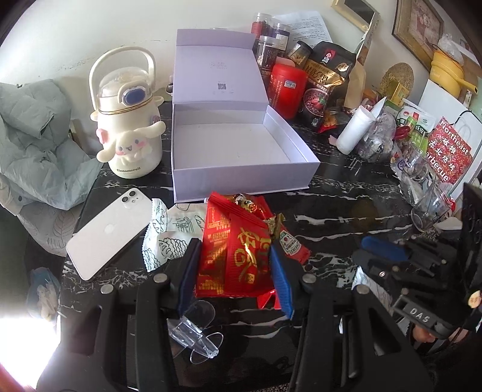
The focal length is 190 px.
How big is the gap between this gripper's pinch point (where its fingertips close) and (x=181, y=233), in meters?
0.07

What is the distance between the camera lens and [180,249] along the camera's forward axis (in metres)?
0.17

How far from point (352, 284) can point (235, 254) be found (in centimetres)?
21.0

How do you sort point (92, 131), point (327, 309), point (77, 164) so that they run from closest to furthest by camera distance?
1. point (327, 309)
2. point (77, 164)
3. point (92, 131)

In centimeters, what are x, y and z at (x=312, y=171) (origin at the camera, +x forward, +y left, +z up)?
(27.9, -12.4, 3.6)

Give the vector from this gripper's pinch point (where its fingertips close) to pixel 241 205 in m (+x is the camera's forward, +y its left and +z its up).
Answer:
(0.102, -0.008, 0.020)

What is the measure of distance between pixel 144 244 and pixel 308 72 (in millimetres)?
610

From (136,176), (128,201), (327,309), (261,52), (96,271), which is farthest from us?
(261,52)

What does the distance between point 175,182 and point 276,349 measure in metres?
0.23

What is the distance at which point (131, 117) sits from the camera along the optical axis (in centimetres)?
19.1

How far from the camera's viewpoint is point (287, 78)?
0.40 m

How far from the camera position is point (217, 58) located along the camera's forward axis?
0.39 meters

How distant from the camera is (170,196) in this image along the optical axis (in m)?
0.26

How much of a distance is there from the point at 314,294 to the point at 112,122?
258 mm

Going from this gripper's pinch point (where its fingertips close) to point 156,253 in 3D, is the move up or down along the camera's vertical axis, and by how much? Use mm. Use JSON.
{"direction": "down", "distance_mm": 26}

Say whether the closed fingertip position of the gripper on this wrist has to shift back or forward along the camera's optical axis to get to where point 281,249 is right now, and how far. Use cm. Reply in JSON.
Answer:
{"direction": "back", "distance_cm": 2.6}

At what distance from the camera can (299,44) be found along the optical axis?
42.4cm

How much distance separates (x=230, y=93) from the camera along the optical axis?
0.38 meters

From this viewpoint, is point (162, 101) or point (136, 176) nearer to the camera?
point (162, 101)

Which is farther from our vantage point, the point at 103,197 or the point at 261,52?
the point at 261,52

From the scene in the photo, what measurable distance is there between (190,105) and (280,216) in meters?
0.30

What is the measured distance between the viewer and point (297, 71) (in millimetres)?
391

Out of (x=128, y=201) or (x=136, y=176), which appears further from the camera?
(x=136, y=176)

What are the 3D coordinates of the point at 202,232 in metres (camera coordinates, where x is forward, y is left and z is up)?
(0.182, 0.033, -0.040)

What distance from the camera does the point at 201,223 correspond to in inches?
7.47

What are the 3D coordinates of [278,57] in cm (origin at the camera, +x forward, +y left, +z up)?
(44.3, -13.2, 41.5)

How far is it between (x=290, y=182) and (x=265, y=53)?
381mm
